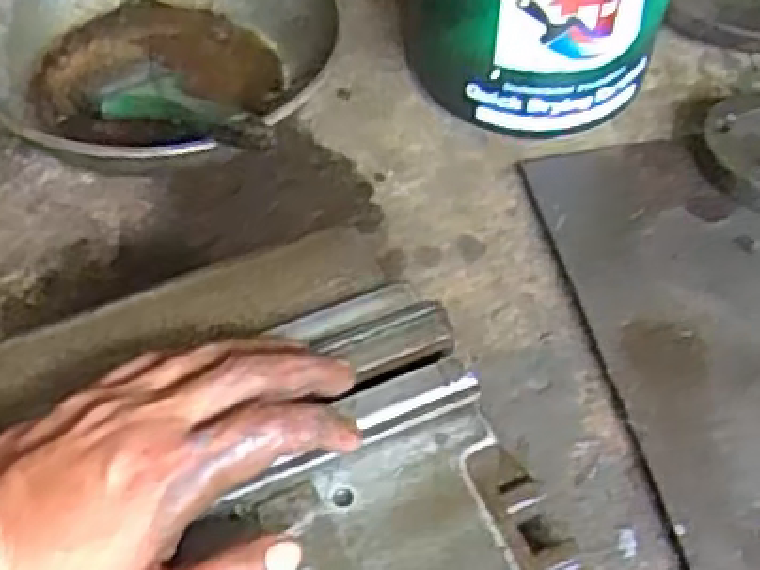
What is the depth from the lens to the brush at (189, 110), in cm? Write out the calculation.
Edges: (88, 97), (272, 135)
Real size across the view ≈ 10.8 cm
Apparent size = √((272 - 88)² + (135 - 97)²) = 188 px
Focal length ≈ 1070 px
Depth = focal length × real size / apparent size = 1070 × 10.8 / 188 = 61.5 cm
